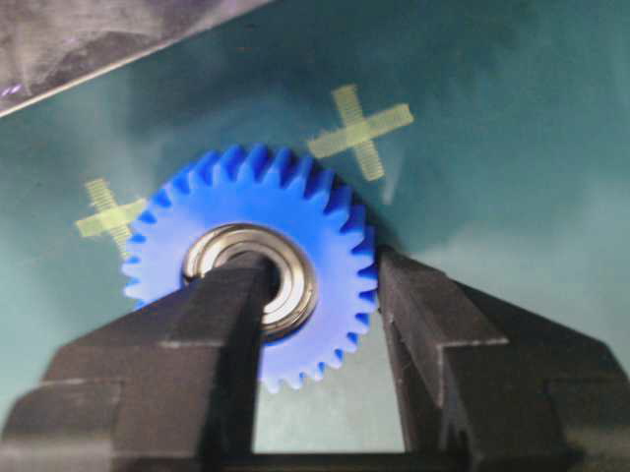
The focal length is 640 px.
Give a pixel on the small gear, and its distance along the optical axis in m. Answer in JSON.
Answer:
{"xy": [330, 251], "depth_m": 0.168}

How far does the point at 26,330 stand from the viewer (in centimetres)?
19.0

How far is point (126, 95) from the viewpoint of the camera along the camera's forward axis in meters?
0.159

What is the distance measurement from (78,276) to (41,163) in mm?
33

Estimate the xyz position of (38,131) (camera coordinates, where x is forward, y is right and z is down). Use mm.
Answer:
(164, -70, -29)

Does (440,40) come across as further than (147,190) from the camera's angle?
No

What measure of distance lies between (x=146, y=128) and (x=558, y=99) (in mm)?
101

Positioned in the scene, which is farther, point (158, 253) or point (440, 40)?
point (158, 253)

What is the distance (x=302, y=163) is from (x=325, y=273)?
0.030 m

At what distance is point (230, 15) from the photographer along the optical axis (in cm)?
13.1

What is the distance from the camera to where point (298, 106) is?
0.157 metres

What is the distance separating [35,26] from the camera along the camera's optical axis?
0.132 meters

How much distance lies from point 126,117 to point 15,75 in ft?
0.100

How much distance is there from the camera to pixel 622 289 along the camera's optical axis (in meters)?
0.170

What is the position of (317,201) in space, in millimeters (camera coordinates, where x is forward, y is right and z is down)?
(165, 2, -11)

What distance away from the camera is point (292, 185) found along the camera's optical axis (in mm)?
164

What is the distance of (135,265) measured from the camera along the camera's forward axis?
172 millimetres
